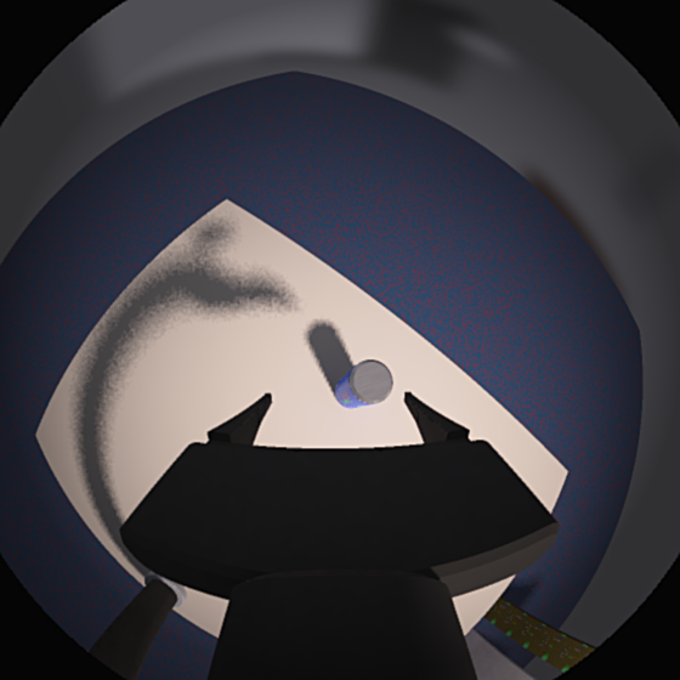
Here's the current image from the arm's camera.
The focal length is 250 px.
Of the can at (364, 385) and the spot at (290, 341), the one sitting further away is the spot at (290, 341).
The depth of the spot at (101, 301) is 113.1 centimetres.
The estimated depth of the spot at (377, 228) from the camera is 160.0 centimetres.
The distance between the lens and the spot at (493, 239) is 182.5 centimetres.
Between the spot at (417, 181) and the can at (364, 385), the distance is 230.7 centimetres.
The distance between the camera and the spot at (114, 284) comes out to 118.2 centimetres.
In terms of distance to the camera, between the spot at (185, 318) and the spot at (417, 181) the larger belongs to the spot at (417, 181).
